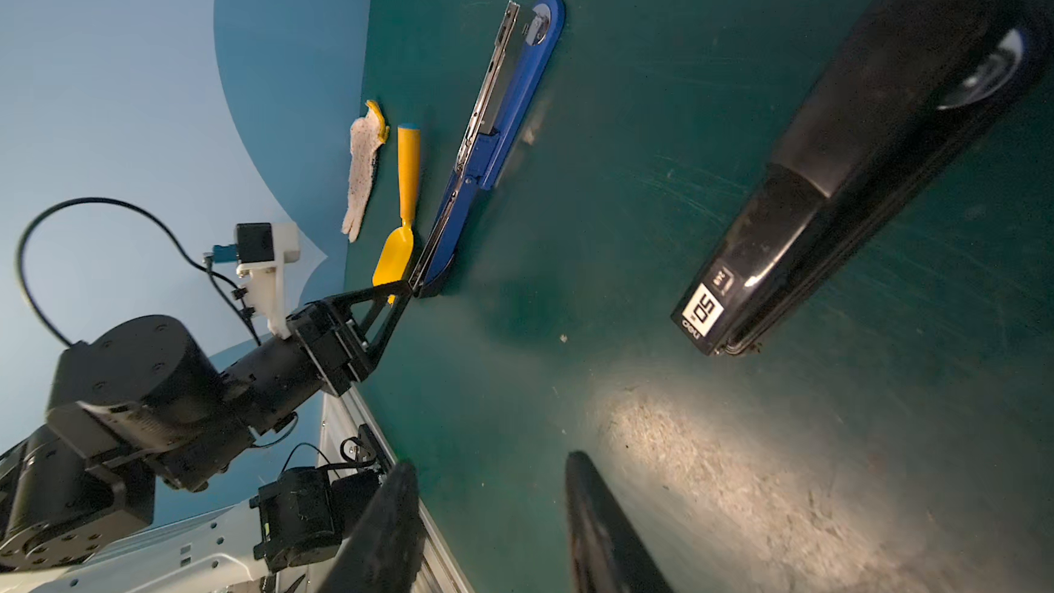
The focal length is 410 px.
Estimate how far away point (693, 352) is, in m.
0.221
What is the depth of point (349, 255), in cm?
68.6
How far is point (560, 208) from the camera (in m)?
0.301
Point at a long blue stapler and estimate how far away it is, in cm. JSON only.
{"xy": [489, 136], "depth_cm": 34.0}
